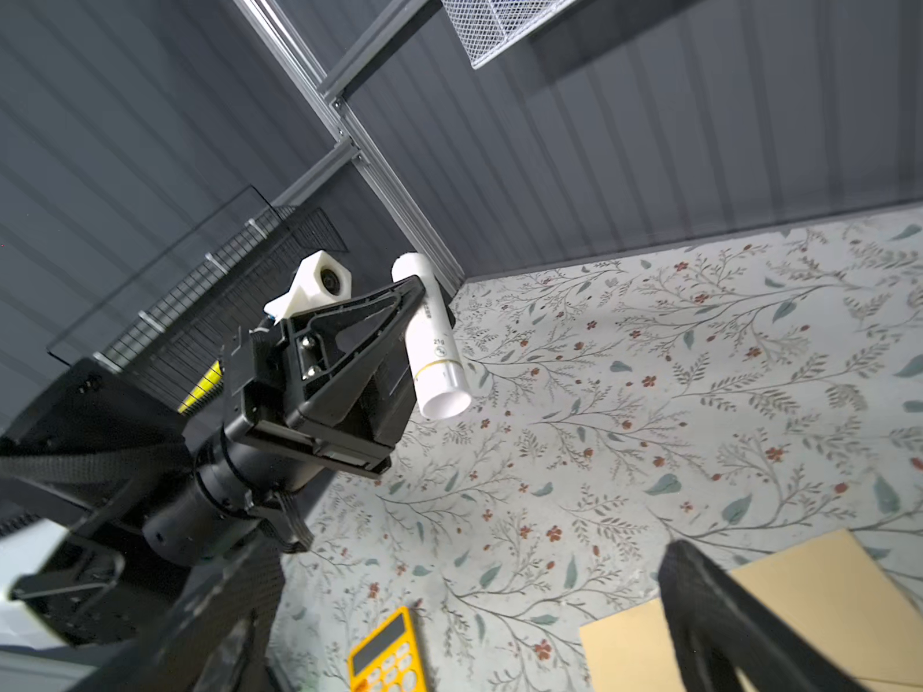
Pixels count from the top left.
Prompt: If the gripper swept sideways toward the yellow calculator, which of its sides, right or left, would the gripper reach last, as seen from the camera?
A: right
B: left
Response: B: left

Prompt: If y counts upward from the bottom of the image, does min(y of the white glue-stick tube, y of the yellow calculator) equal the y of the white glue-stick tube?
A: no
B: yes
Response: A: no

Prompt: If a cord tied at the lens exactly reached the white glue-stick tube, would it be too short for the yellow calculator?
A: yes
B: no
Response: A: yes

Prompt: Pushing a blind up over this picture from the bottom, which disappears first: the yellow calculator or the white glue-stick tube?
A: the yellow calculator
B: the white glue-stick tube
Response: A: the yellow calculator

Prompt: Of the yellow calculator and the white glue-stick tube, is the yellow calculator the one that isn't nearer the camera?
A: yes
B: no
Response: A: yes

